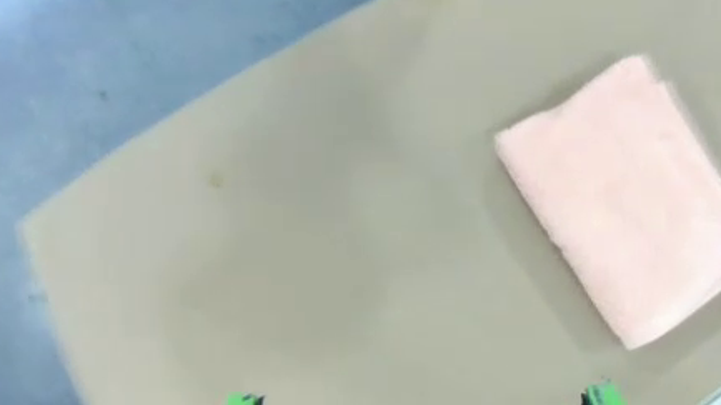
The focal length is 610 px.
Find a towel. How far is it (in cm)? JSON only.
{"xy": [630, 194], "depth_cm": 59.1}
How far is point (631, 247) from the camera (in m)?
0.578
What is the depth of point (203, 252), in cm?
63.5
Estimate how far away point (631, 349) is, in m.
0.625
